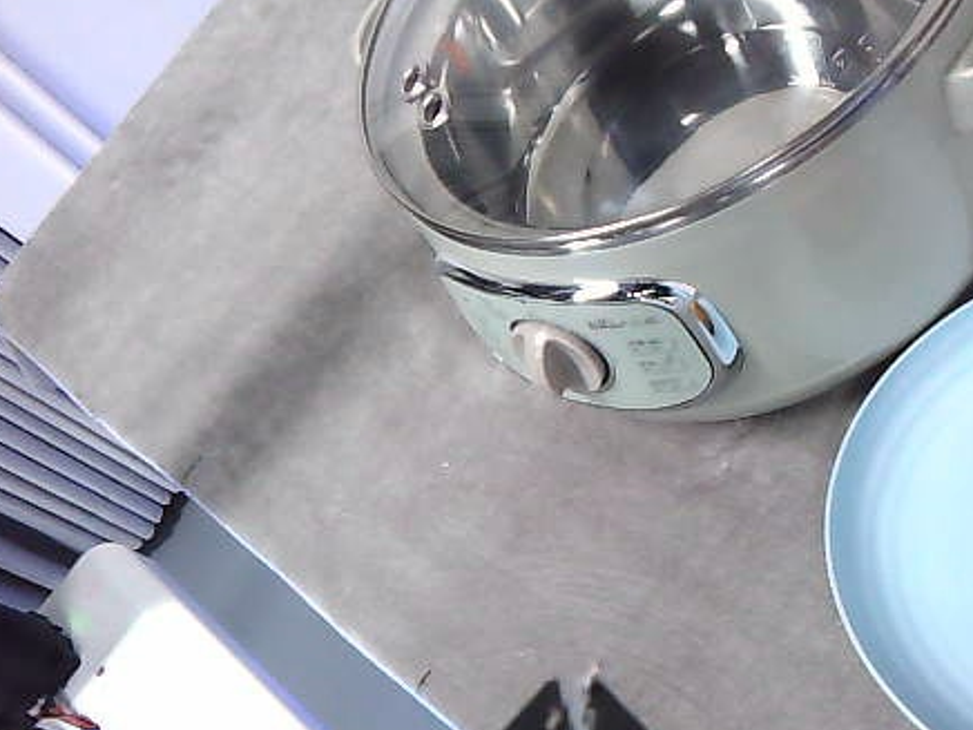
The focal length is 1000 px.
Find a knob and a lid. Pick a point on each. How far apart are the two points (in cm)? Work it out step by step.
Knob: at (563, 360), depth ~ 36.7 cm
Lid: at (543, 114), depth ~ 46.6 cm
Offset across the image ~ 12.9 cm
Depth offset = 46.6 - 36.7 = 9.9 cm
Straight-line distance = sqrt(offset across the image**2 + depth offset**2) = sqrt(12.9**2 + 9.9**2) = 16.3 cm
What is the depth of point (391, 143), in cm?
39.5
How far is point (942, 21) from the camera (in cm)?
29.4
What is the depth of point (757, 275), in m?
0.33
